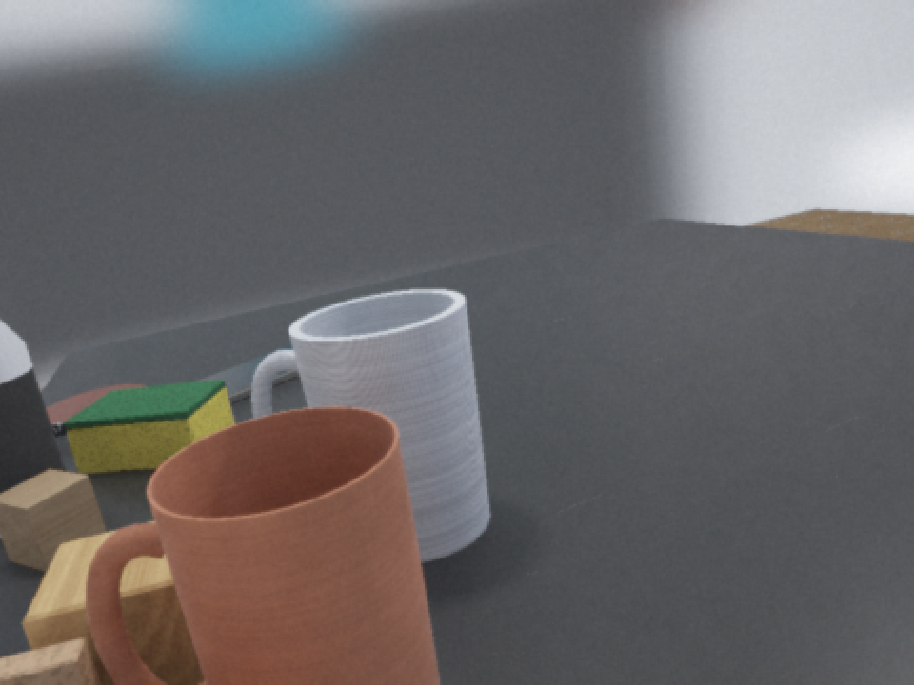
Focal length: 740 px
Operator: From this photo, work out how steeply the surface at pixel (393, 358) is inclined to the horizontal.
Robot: approx. 88 degrees
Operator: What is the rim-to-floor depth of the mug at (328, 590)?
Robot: approx. 97mm
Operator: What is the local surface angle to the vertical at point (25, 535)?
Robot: approx. 1 degree
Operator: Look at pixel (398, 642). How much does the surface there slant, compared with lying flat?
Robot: approx. 89 degrees
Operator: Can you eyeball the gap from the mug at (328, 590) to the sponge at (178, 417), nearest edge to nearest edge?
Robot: approx. 235mm
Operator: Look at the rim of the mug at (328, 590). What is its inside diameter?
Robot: approx. 73mm
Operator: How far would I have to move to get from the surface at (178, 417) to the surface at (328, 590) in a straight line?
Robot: approx. 315mm
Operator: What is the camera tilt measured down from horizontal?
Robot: approx. 16 degrees
